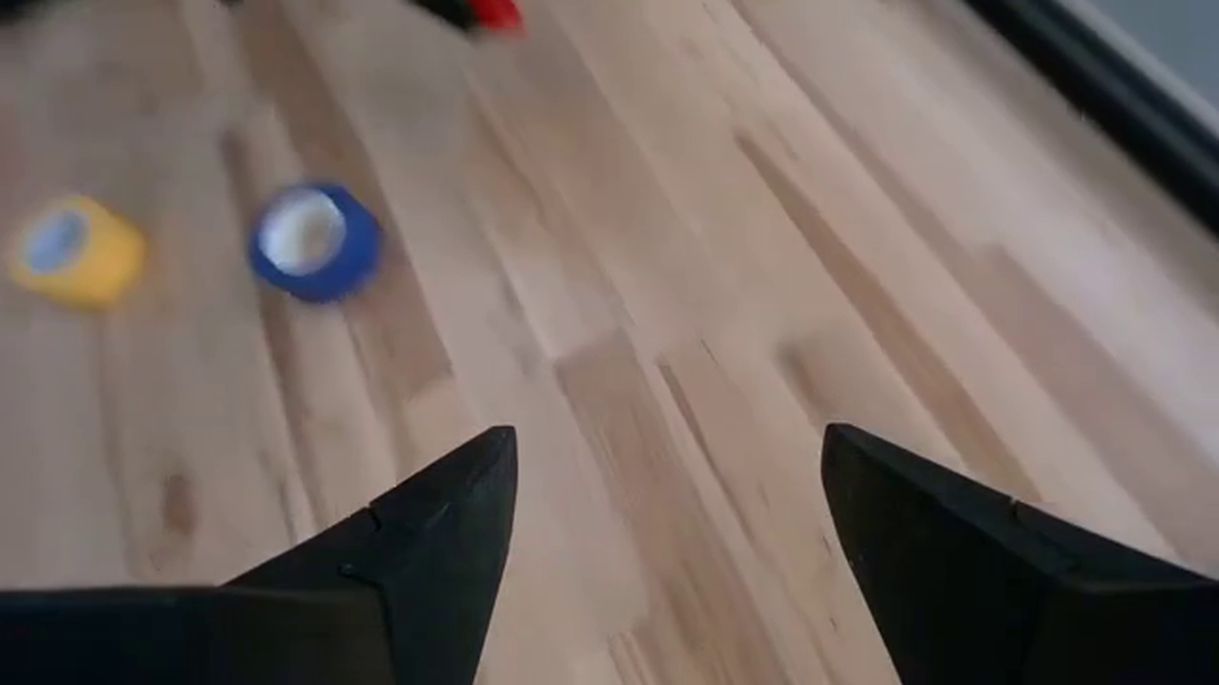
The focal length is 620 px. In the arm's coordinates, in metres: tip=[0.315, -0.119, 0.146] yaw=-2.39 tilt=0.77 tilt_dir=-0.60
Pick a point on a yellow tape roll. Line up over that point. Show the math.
Yellow tape roll: pixel (79, 250)
Going straight down, the gripper lands at: (727, 529)
Offset right in the picture ≈ -0.346 m
Offset up in the picture ≈ 0.151 m
Picture right, in the arm's axes = (cos(yaw), sin(yaw)) = (cos(-2.39), sin(-2.39)) = (-0.731, -0.683)
Picture up, in the arm's axes = (-sin(yaw), cos(yaw)) = (0.683, -0.731)
Move = offset right × picture right + offset up × picture up = -0.346 × (-0.731, -0.683) + 0.151 × (0.683, -0.731) = (0.356, 0.126) m
New position = tip + move = (0.315, -0.119) + (0.356, 0.126) = (0.671, 0.007) m
Distance to move = √(0.356² + 0.126²) = 0.378 m
Lined up before moving (within 0.02 m)? 0.378 ≥ 0.02, so no
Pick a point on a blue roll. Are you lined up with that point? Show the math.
Blue roll: pixel (315, 240)
Going straight down, the gripper lands at: (727, 529)
Offset right in the picture ≈ -0.217 m
Offset up in the picture ≈ 0.156 m
Picture right, in the arm's axes = (cos(yaw), sin(yaw)) = (cos(-2.39), sin(-2.39)) = (-0.731, -0.683)
Picture up, in the arm's axes = (-sin(yaw), cos(yaw)) = (0.683, -0.731)
Move = offset right × picture right + offset up × picture up = -0.217 × (-0.731, -0.683) + 0.156 × (0.683, -0.731) = (0.265, 0.034) m
New position = tip + move = (0.315, -0.119) + (0.265, 0.034) = (0.580, -0.085) m
Distance to move = √(0.265² + 0.034²) = 0.267 m
Lined up (within 0.02 m)? 0.267 ≥ 0.02, so no
